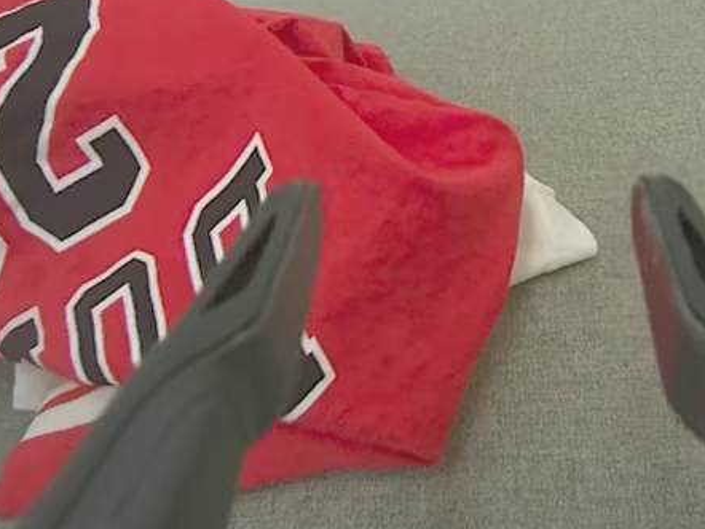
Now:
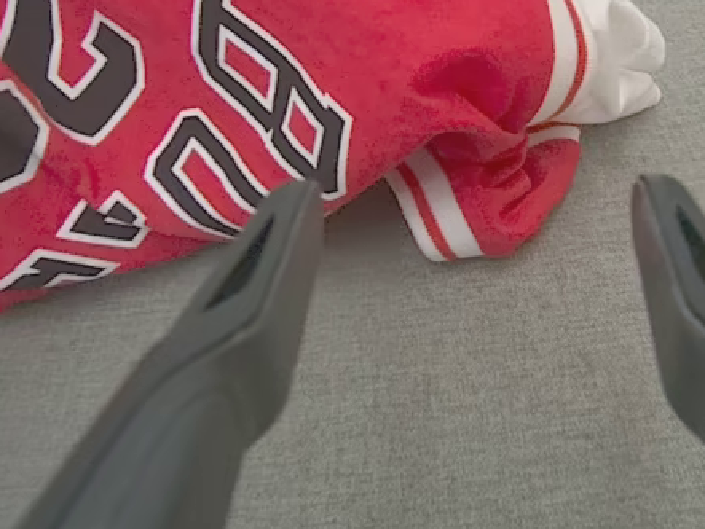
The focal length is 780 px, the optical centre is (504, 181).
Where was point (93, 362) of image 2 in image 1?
hidden
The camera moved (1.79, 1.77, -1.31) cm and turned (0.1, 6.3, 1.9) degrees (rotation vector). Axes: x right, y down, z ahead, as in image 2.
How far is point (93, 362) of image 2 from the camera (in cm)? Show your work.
Match in image 1: hidden, so can't triangulate
Depth by eye: about 22.0 cm
